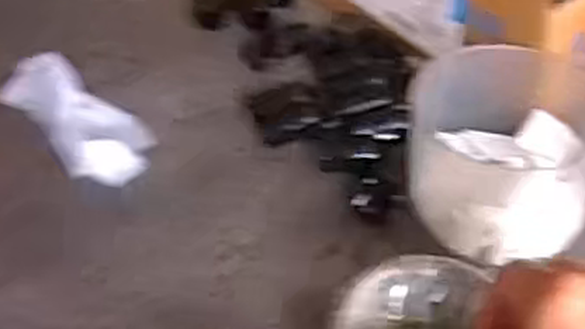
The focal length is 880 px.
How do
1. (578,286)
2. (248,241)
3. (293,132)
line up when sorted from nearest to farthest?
(578,286) → (248,241) → (293,132)

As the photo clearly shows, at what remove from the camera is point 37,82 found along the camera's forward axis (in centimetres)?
60.2

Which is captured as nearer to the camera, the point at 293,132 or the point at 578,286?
the point at 578,286

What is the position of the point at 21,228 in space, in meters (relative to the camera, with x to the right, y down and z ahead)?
(-0.148, 0.035, 0.535)

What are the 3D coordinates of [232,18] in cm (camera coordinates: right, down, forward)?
(-4.3, -10.9, 67.5)

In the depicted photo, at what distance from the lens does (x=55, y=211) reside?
54.5cm

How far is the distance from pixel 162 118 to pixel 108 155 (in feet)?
0.151

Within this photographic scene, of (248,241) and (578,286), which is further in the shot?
(248,241)

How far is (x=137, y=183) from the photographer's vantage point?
1.840 feet

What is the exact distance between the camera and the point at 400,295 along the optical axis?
1.415ft

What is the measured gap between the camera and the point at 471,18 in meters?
0.573

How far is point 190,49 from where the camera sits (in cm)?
65.8

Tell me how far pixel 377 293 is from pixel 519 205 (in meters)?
0.114

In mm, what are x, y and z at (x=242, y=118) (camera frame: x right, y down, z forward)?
(-31, -30, 594)

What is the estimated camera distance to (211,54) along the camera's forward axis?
64.8 centimetres

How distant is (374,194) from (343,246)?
36 millimetres

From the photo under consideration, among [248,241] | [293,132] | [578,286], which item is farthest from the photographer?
[293,132]

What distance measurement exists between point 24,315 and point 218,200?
0.122 meters

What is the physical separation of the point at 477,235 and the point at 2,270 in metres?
0.253

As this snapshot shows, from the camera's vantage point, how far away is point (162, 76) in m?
0.635

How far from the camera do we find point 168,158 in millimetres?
573

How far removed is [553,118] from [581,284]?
0.238 m
